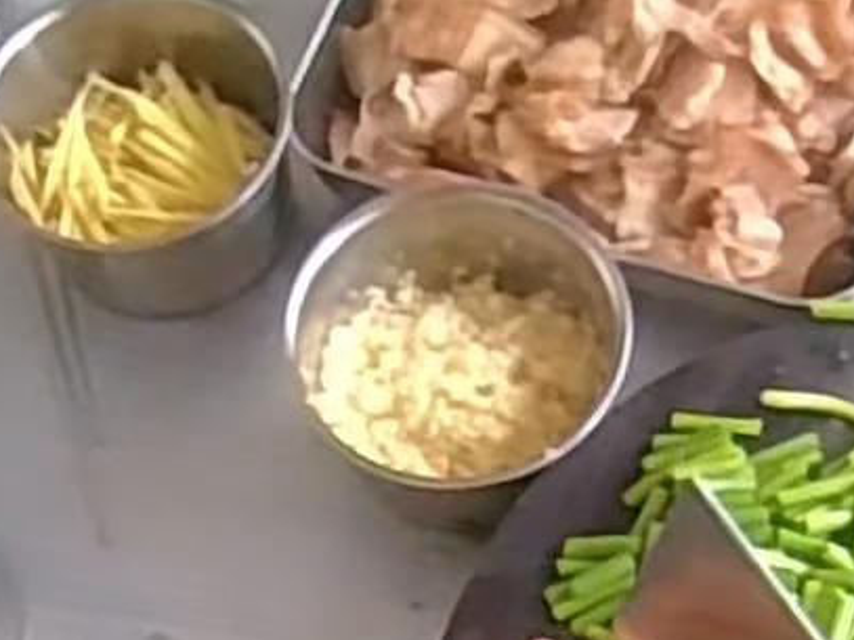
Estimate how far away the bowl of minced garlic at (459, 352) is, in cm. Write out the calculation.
Edges: (338, 452), (573, 218)
Actual size ≈ 12.0 cm
Size in the image = √((573 - 338)² + (452 - 218)²) = 332 px
Focal length ≈ 1650 px
Distance = focal length × actual size / size in the image = 1650 × 12.0 / 332 = 59.6 cm
